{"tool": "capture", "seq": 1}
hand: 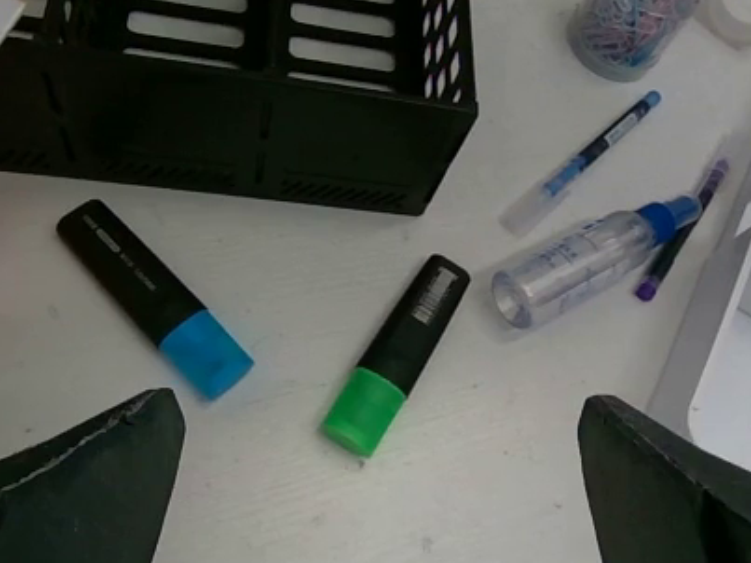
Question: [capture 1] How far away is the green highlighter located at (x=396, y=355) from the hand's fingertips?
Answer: Roughly 0.181 meters

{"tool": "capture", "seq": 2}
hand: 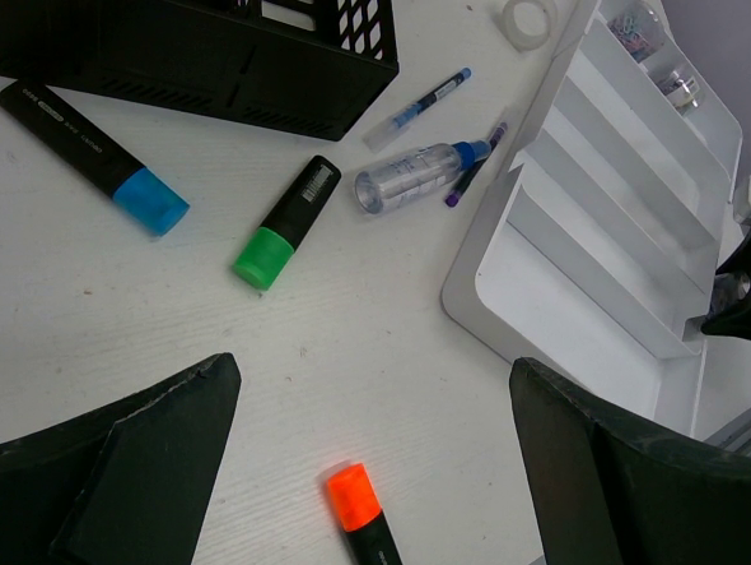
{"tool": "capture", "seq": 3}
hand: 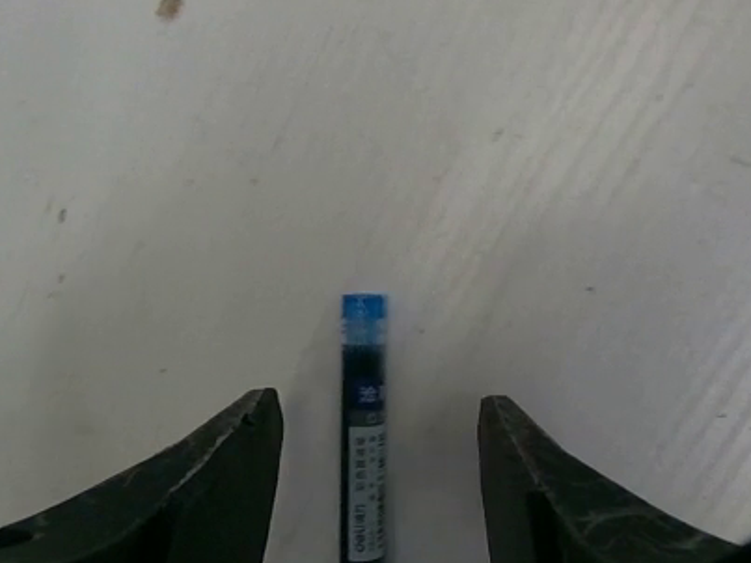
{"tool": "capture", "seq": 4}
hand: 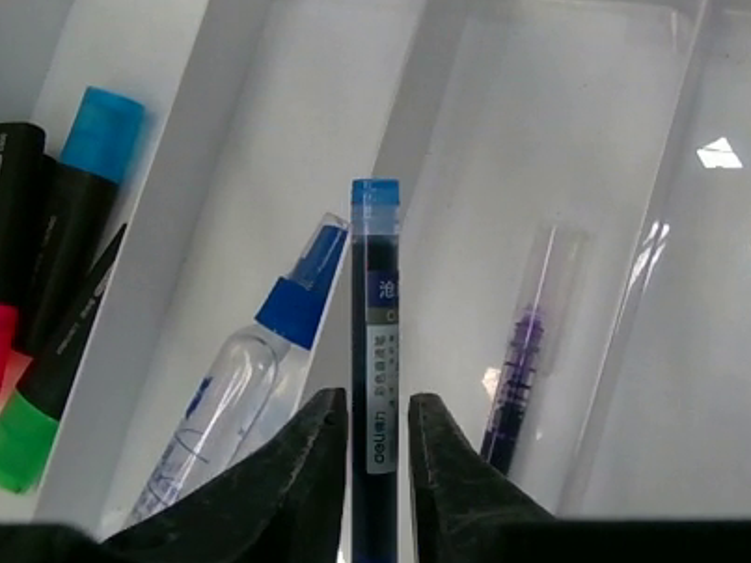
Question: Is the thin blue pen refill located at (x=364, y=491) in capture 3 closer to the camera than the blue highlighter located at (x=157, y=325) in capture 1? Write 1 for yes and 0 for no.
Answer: 1

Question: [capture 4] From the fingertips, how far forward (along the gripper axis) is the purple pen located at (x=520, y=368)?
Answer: Roughly 0.046 meters

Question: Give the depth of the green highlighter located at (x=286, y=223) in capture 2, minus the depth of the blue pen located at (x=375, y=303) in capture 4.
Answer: 0.176 meters

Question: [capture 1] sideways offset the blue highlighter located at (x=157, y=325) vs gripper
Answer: 0.100 meters to the left

